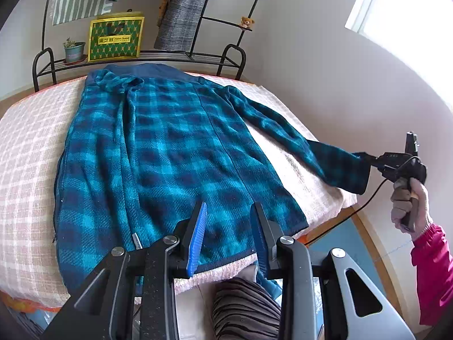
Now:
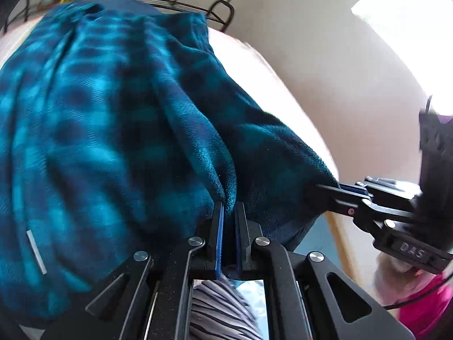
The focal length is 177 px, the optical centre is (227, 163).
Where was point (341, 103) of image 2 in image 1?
[356, 121]
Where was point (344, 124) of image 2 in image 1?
[363, 140]
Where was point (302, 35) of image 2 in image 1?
[308, 64]
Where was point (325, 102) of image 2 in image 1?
[341, 124]
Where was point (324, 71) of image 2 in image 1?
[335, 94]
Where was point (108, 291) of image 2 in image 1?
on the gripper
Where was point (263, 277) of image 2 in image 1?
on the gripper
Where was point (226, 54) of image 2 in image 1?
hidden
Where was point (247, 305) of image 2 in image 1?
hidden
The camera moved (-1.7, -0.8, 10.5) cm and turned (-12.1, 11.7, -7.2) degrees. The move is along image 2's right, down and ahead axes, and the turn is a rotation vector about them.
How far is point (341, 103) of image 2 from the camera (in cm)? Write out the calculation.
Same point in image 1: (356, 121)
Lens distortion: too large to triangulate
Depth by eye ≈ 83.4 cm
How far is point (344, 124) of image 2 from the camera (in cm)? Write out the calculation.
Same point in image 1: (363, 140)
Lens distortion: too large to triangulate
Depth by eye ≈ 84.6 cm
